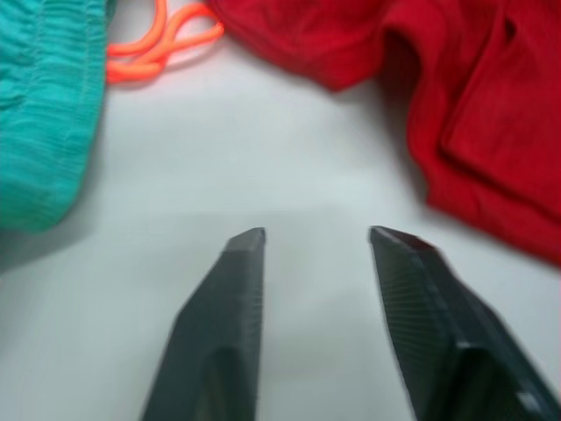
Depth comparison between the surface at 469,60 and the surface at 202,284: which is farther?

surface at 469,60

What's the additional depth of the surface at 524,64 compared with the surface at 23,149 in mm?

36

Is the surface at 54,48 more distant from the camera than 70 mm? (yes/no)

Yes.

